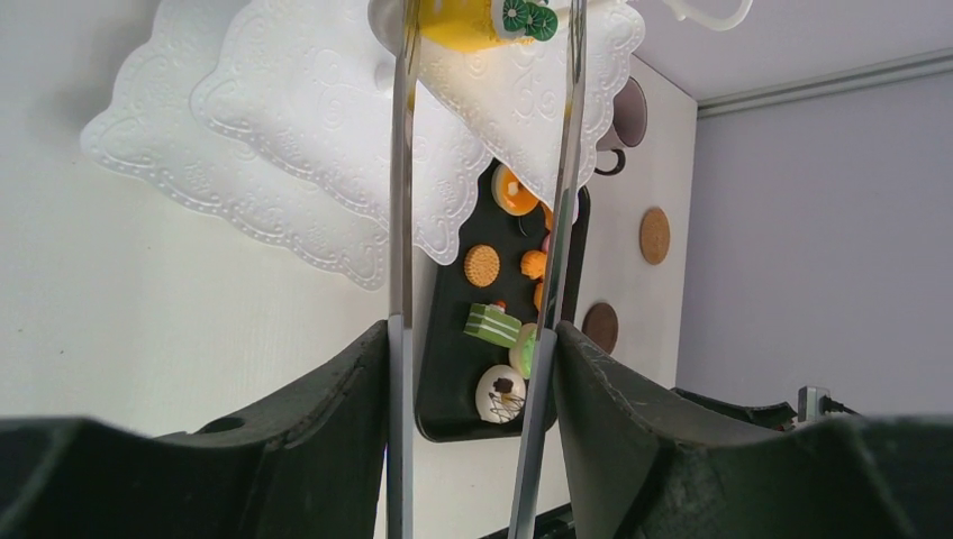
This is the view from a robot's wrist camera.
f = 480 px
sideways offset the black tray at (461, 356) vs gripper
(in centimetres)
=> 1.8 cm to the left
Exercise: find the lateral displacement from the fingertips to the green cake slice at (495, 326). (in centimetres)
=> 2.0 cm to the right
